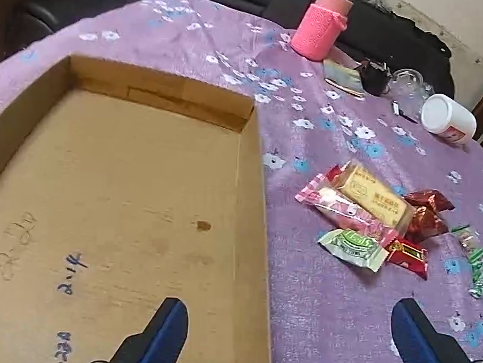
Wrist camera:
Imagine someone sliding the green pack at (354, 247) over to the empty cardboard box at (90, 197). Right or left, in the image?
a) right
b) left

b

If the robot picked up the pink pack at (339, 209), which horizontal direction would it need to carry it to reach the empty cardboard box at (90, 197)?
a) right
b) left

b

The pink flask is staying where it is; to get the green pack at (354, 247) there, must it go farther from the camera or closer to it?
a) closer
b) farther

b

